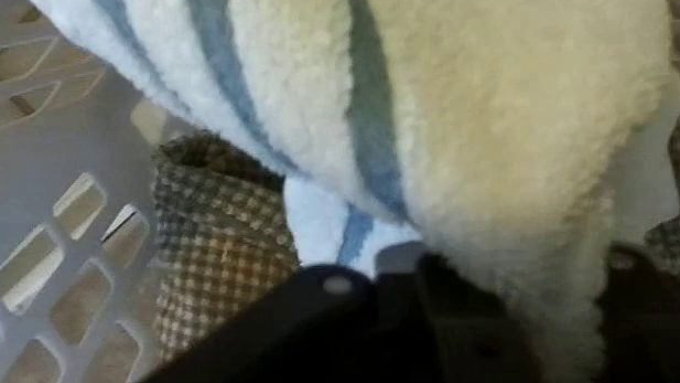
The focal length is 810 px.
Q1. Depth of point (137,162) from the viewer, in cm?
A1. 47.9

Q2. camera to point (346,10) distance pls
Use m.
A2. 0.118

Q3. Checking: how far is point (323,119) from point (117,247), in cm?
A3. 35.5

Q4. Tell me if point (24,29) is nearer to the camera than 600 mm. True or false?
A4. True

